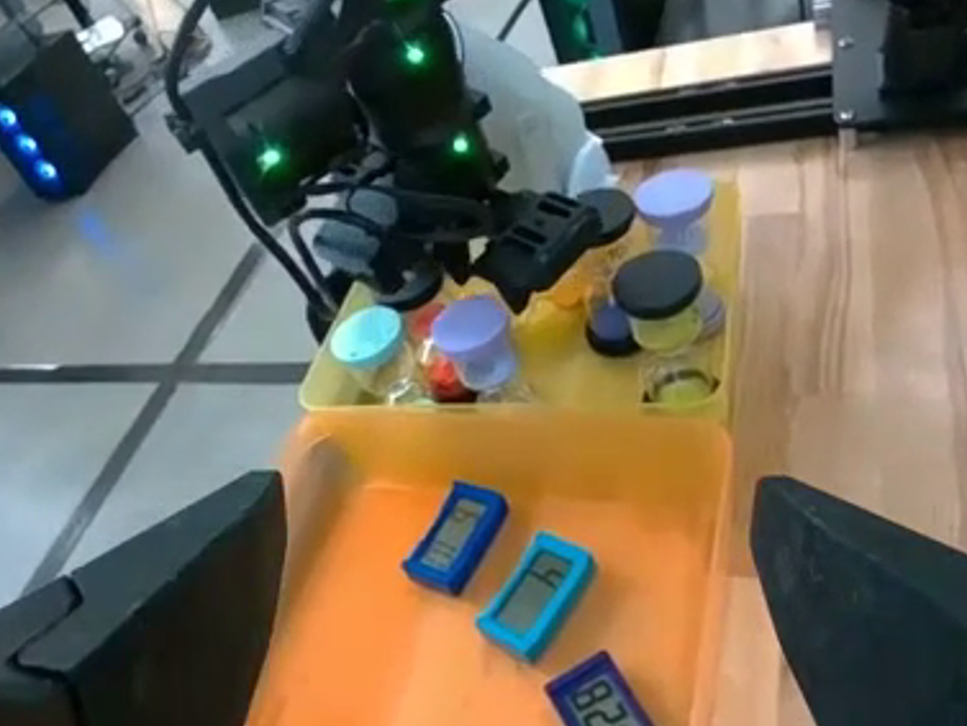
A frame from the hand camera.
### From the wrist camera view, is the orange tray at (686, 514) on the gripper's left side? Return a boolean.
false

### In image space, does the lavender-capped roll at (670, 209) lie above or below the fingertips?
In the camera image, the lavender-capped roll at (670, 209) is above the fingertips.

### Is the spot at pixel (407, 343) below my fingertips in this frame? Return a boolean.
False.

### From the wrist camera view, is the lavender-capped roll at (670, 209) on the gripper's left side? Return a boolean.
false

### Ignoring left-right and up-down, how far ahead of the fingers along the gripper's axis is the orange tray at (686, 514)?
That'd be 295mm.

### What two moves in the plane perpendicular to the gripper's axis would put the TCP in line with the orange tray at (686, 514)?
It's 110mm to the right and 162mm down.

